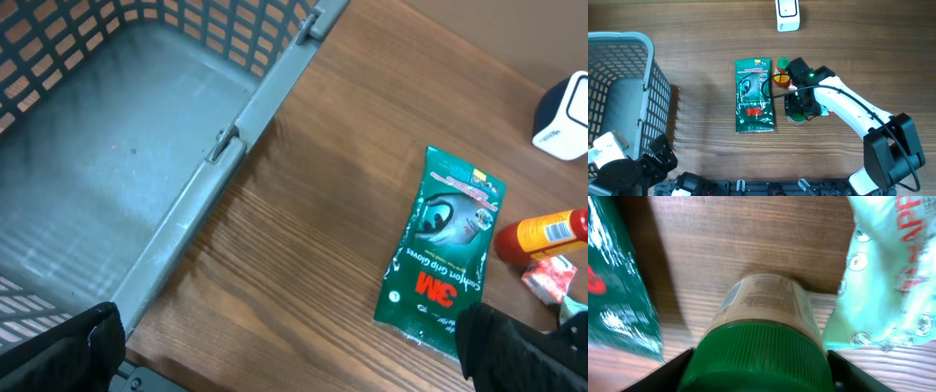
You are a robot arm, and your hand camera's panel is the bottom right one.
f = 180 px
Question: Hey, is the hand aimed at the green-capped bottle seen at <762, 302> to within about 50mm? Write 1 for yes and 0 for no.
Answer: 1

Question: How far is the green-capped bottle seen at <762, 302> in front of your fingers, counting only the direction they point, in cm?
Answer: 1.1cm from the fingertips.

